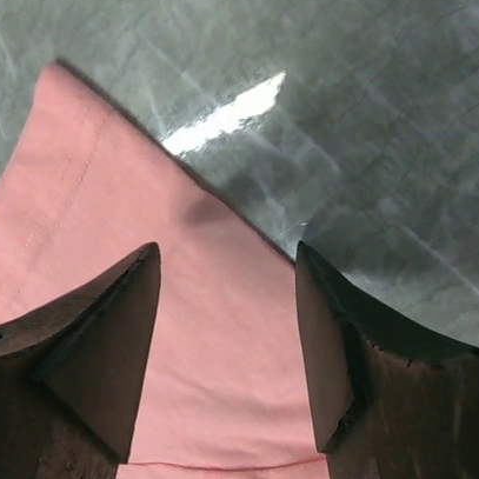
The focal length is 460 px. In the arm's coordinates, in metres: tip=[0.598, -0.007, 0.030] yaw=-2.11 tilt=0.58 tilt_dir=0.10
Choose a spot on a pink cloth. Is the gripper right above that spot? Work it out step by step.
Pink cloth: pixel (87, 192)
Spot straight below the gripper: (237, 240)
Gap right in the image ≈ -0.059 m
Gap up in the image ≈ 0.009 m
Image right, in the arm's axes = (cos(yaw), sin(yaw)) = (cos(-2.11), sin(-2.11)) = (-0.513, -0.858)
Image up, in the arm's axes = (-sin(yaw), cos(yaw)) = (0.858, -0.513)
Move = gap right * image right + gap up * image up = -0.059 * (-0.513, -0.858) + 0.009 * (0.858, -0.513) = (0.038, 0.046) m
Target = tip + move = (0.598, -0.007) + (0.038, 0.046) = (0.636, 0.039) m
Length of the move = sqrt(0.038^2 + 0.046^2) = 0.060 m
Lined up (within 0.02 m)? 0.060 >= 0.02, so no
